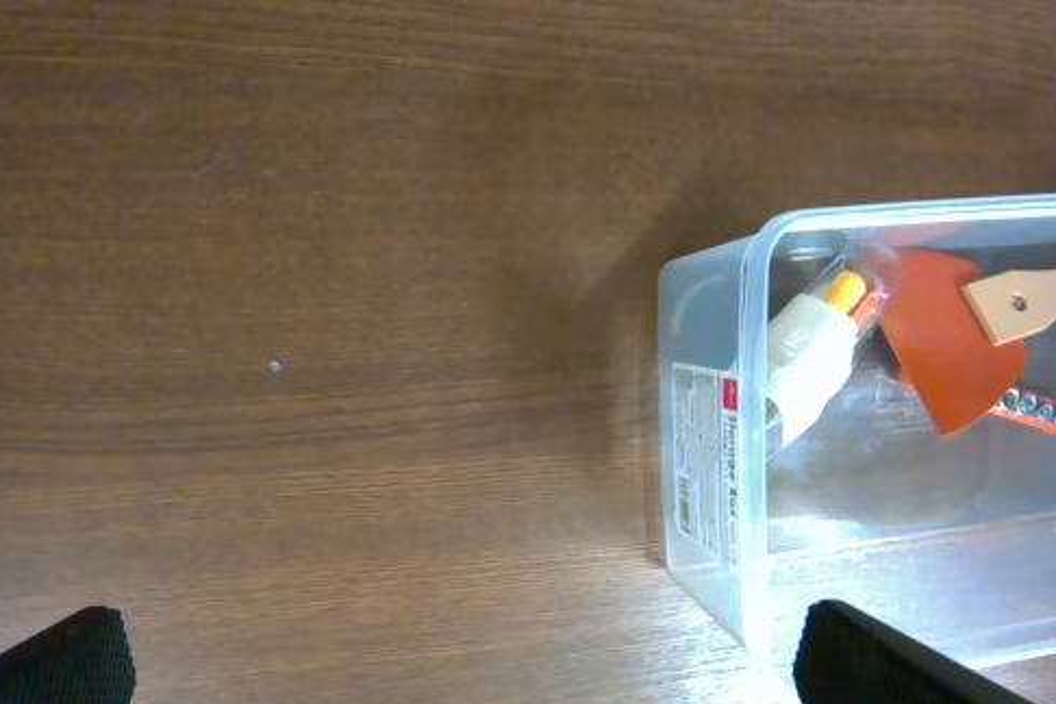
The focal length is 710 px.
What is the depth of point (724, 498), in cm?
27.3
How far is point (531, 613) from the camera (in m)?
0.35
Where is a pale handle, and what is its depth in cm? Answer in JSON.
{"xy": [1020, 300], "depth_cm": 35.6}
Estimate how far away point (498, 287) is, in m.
0.33
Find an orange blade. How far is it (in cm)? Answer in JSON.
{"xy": [961, 370], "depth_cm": 34.4}
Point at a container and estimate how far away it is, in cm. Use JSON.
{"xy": [981, 533], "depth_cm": 40.2}
